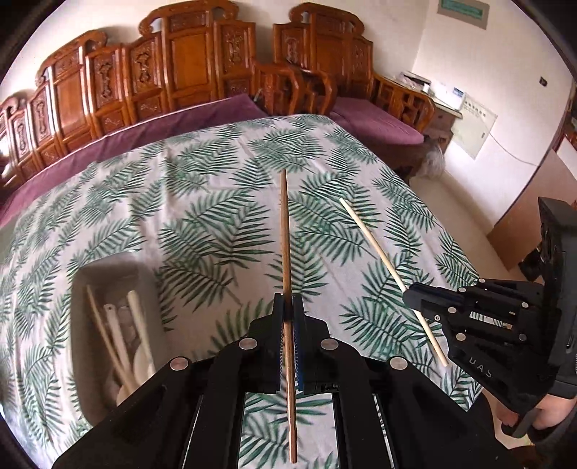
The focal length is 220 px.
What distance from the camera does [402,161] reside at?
100.5cm

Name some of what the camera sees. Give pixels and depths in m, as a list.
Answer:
- white tablecloth (201, 202): 0.351 m
- orange-brown carved bench (188, 68): 0.757 m
- reddish-brown chopstick (286, 253): 0.141 m
- grey rectangular tray (144, 274): 0.219 m

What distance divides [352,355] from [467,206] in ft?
6.13

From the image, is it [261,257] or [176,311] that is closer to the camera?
[176,311]

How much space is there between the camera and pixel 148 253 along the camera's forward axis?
284mm

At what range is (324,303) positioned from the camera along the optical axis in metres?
0.27

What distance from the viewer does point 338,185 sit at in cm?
40.9

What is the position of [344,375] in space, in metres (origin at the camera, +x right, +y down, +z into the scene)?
(0.019, 0.043, 0.063)

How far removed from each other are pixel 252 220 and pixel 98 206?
33.7 cm

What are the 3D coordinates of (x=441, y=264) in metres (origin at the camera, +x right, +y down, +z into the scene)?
(0.272, 0.034, 0.324)

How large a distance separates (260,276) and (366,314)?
147 mm

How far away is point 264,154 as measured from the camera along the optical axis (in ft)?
1.47

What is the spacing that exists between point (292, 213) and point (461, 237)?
1.36 metres

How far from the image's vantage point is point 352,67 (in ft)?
3.41

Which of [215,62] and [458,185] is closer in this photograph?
[215,62]

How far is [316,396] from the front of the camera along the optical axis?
202mm

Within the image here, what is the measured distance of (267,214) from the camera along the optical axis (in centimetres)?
34.6

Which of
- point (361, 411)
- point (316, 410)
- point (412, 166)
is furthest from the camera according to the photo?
point (412, 166)
